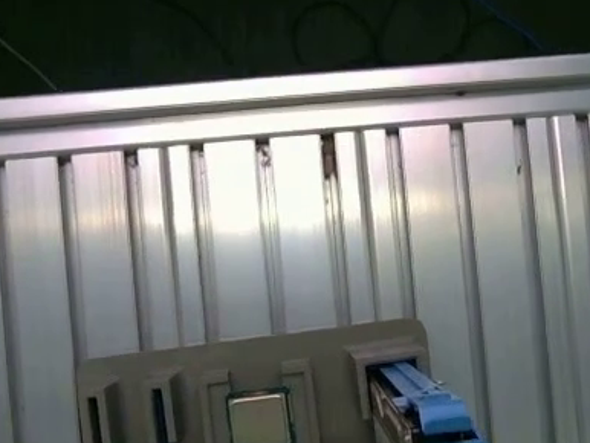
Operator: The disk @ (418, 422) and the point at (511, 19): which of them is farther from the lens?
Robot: the point at (511, 19)
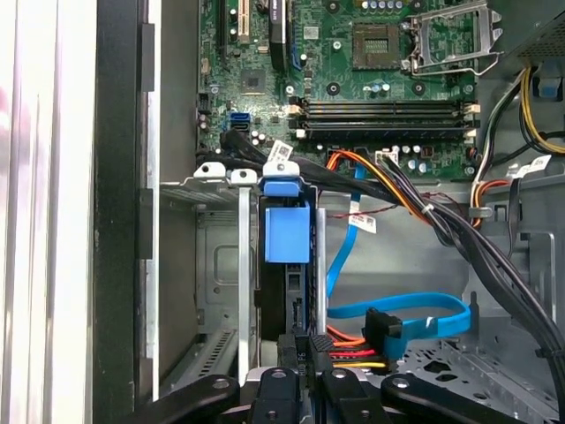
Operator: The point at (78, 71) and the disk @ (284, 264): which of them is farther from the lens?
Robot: the point at (78, 71)
